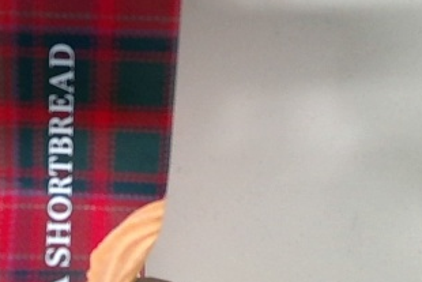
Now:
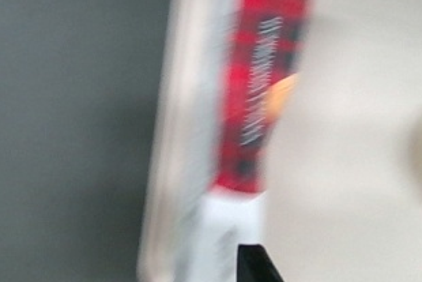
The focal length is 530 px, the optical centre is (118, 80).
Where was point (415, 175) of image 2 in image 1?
out of view
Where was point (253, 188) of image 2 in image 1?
out of view
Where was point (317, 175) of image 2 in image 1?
[295, 254]
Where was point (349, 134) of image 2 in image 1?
[345, 172]
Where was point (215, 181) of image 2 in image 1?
out of view
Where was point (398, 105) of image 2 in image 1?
out of view
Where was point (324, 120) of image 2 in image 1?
[295, 155]
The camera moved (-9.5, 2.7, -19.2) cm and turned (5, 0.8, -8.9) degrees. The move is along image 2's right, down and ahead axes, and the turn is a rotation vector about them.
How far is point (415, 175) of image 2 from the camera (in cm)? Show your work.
In image 1: out of view, so can't triangulate
Depth ≈ 40.2 cm
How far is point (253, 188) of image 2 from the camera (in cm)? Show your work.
In image 1: out of view, so can't triangulate
Depth ≈ 29.1 cm
